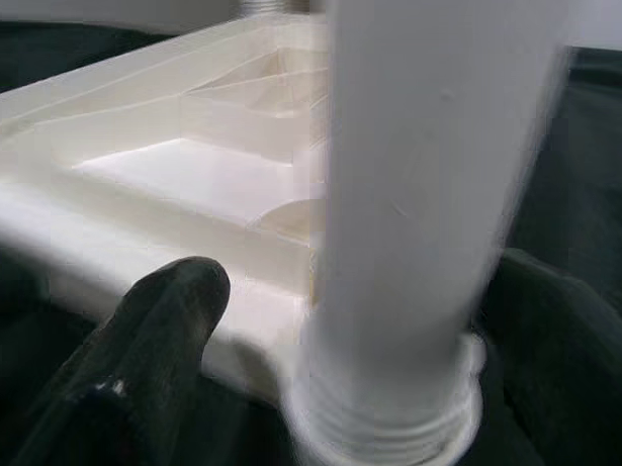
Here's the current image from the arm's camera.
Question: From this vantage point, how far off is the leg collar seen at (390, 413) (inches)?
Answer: 3.2 inches

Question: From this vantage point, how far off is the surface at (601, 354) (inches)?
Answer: 2.4 inches

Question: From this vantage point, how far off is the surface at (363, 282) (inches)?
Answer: 2.8 inches

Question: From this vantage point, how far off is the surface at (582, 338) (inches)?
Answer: 2.5 inches

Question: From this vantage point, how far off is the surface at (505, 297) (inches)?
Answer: 3.0 inches

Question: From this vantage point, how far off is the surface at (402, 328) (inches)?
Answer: 2.9 inches

